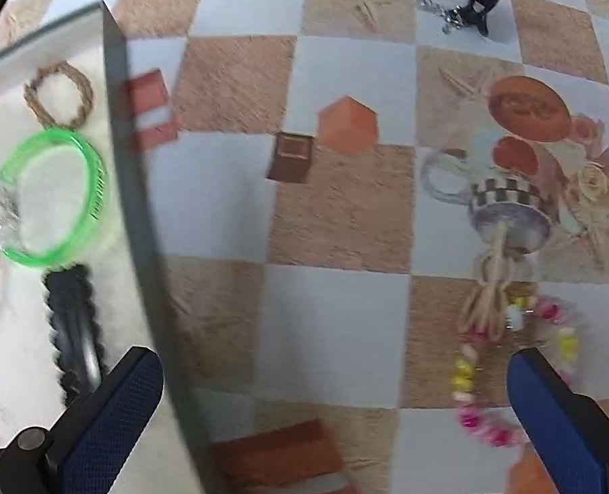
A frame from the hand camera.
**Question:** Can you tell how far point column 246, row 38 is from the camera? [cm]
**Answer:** 21.6 centimeters

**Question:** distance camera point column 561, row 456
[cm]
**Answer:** 7.0 centimeters

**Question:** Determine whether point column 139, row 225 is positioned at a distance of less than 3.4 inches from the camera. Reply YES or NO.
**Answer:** NO

